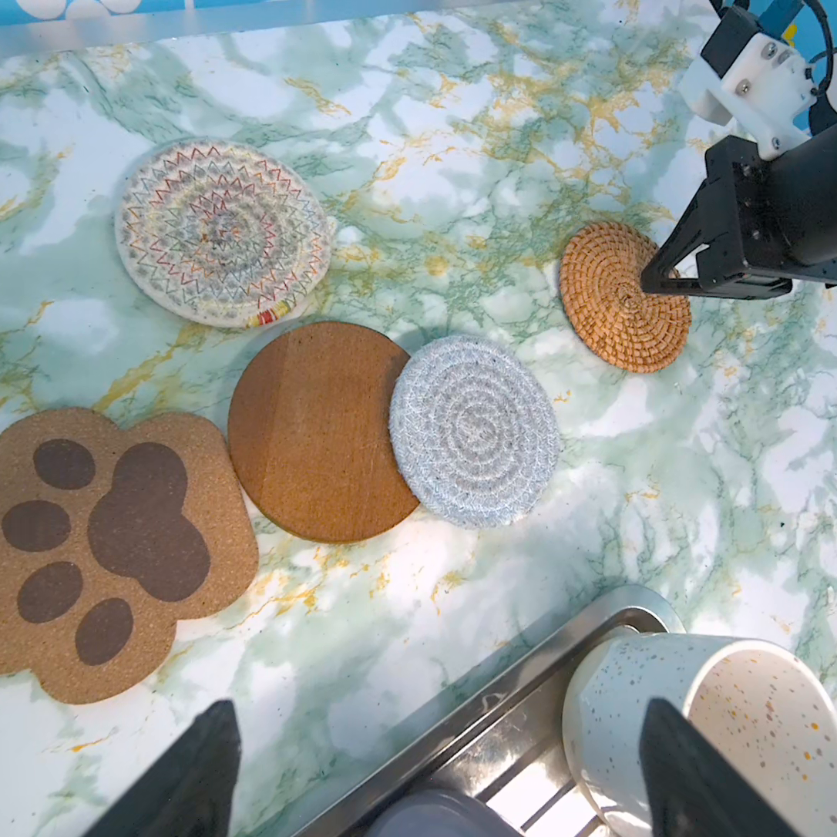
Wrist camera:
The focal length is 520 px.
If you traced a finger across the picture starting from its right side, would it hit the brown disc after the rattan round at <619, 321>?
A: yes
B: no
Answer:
A
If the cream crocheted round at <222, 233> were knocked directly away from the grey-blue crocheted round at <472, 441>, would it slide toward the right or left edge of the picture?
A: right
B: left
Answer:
B
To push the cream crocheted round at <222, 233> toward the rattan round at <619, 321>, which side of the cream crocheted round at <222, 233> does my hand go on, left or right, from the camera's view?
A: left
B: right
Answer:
A
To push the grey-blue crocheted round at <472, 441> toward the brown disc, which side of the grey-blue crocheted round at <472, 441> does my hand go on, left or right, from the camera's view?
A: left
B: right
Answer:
B
